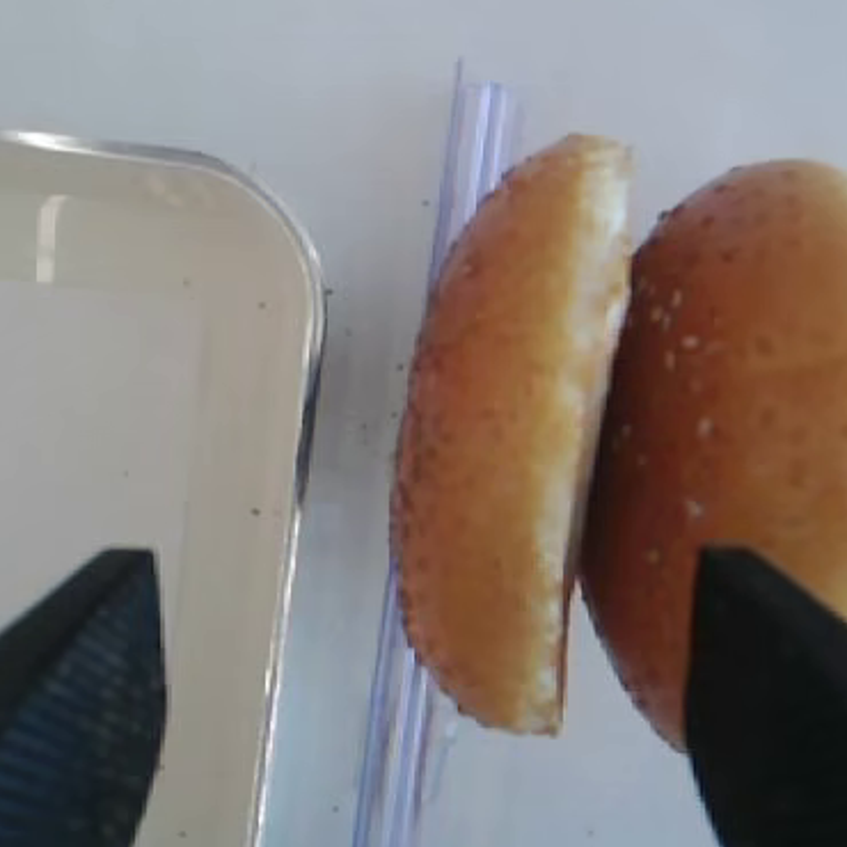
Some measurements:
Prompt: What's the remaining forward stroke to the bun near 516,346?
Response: approximately 2.4 cm

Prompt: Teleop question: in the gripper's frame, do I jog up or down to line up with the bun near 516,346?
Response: up

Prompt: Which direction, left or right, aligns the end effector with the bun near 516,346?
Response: right

